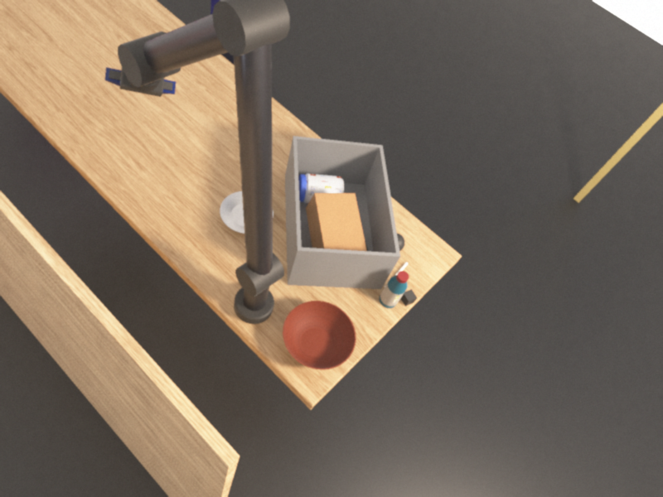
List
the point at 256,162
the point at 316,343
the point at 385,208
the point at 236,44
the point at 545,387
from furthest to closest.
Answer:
the point at 545,387 → the point at 385,208 → the point at 316,343 → the point at 256,162 → the point at 236,44

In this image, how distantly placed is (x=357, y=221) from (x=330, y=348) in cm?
34.0

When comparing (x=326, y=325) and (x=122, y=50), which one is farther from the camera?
(x=326, y=325)

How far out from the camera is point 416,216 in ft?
9.321

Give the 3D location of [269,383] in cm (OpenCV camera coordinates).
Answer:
(-25.5, 55.5, 217.3)

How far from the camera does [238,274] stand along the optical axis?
1.192 m

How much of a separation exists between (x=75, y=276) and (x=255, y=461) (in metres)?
1.381

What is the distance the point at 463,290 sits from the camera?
2638 millimetres

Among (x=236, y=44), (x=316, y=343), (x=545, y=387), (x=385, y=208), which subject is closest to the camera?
(x=236, y=44)

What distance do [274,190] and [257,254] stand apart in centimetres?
49.0

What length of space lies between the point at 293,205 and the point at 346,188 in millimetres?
300

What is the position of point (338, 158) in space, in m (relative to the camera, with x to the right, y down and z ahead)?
(0.021, -0.263, 1.542)

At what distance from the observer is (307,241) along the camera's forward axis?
1485 millimetres

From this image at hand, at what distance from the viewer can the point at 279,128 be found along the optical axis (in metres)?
1.710

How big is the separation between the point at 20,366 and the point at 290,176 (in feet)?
4.465

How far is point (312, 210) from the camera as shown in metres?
1.414

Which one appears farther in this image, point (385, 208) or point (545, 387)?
point (545, 387)

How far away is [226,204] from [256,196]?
52.3 cm

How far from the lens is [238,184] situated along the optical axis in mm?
1549

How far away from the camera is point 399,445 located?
7.038 ft

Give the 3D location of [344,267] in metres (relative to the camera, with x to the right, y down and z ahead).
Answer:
(0.033, 0.050, 1.344)

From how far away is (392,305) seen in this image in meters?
1.409
